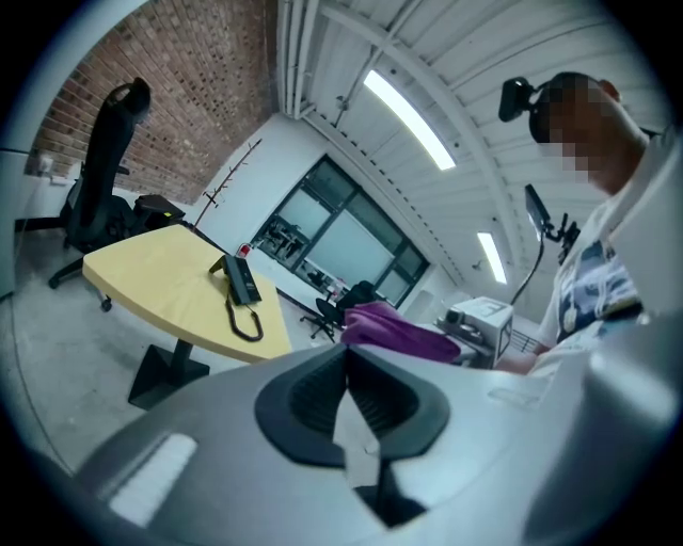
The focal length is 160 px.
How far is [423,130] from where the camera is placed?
1073 mm

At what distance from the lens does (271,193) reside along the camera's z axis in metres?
2.280

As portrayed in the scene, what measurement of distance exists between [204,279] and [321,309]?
6.214ft

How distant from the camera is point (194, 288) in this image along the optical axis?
0.344 m

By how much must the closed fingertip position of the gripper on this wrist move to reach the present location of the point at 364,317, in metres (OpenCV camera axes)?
(0.015, -0.003, 0.049)

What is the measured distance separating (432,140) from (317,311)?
301.6 centimetres

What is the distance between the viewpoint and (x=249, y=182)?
6.933ft

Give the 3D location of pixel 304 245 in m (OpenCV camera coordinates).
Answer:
(-0.687, -0.413, 2.865)

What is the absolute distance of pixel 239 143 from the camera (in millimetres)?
1794

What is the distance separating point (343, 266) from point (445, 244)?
222.6 centimetres

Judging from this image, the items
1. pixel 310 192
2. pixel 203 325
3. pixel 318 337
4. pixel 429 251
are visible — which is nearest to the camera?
pixel 203 325

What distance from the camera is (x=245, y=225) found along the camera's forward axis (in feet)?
7.367

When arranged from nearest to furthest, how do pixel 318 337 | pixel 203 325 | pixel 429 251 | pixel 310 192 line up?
pixel 203 325 → pixel 318 337 → pixel 310 192 → pixel 429 251

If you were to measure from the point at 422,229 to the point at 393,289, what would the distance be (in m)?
1.481

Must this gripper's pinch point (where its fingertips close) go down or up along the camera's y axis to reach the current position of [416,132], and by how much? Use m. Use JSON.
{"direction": "up", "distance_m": 1.300}

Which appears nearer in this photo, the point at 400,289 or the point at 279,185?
the point at 279,185

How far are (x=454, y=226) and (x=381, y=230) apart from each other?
4.643 feet

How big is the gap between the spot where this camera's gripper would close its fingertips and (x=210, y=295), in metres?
0.466

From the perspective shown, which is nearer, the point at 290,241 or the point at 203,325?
the point at 203,325

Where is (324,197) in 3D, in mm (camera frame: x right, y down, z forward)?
(-323, -1310, 2824)

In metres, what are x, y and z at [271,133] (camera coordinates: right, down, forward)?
(-1.149, -2.190, 2.029)

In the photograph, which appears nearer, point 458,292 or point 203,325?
point 203,325

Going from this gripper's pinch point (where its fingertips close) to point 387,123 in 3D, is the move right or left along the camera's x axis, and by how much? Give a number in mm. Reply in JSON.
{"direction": "right", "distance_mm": 564}

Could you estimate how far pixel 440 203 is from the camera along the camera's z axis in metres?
2.216

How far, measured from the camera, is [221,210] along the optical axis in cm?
205.2

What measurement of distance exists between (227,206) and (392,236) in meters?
3.152

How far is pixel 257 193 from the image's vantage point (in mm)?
2202
